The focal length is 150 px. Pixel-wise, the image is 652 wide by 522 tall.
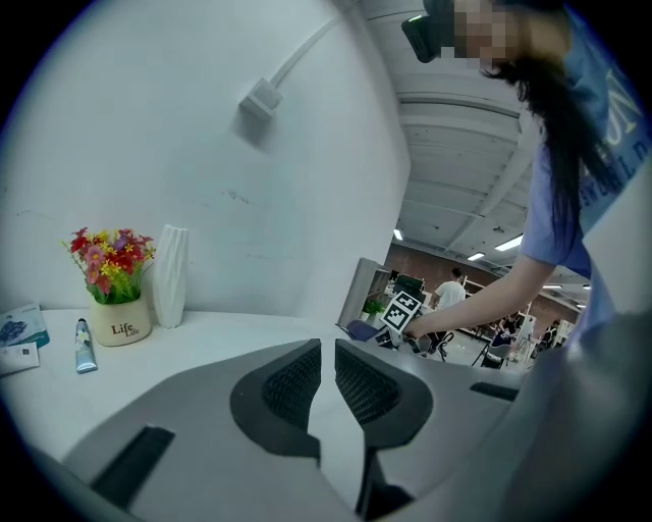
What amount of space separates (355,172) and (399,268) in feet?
14.79

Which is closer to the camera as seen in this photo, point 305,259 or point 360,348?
point 360,348

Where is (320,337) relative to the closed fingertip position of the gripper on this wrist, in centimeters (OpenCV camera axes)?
(-2.8, 16.9, 32.6)

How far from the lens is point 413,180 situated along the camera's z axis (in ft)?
6.93

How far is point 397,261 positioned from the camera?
15.450 ft

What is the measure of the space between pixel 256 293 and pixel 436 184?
2.76 meters

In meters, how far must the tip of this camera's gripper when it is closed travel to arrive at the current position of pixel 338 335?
0.41

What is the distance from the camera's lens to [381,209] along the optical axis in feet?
4.08

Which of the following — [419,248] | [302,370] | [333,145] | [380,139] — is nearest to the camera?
[302,370]

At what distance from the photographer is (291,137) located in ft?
1.31

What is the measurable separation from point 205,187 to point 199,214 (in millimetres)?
65

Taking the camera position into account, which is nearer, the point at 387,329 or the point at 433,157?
the point at 387,329

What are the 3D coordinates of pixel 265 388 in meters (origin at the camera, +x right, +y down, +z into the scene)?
(-0.027, 0.054, 0.053)

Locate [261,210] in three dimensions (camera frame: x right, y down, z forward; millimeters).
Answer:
(-193, -157, 418)

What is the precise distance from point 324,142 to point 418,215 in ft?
11.66

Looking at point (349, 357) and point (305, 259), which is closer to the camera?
point (349, 357)

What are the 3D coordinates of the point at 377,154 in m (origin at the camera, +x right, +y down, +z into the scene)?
(0.343, -0.750, 0.895)

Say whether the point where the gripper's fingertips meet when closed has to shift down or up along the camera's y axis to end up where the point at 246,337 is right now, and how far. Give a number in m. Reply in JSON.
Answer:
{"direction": "down", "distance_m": 0.122}

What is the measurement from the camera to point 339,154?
1.979 ft

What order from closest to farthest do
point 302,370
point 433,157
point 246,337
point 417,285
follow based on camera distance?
point 302,370, point 246,337, point 433,157, point 417,285

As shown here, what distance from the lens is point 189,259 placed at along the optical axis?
0.972ft

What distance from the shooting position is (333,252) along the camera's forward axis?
814 mm

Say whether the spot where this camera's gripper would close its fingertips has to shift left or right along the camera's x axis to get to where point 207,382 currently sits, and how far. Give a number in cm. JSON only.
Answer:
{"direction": "left", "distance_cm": 6.1}

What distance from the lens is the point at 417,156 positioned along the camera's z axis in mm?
1604

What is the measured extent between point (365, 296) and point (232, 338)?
947mm

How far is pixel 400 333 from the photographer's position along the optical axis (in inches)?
13.45

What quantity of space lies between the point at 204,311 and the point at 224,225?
24.3cm
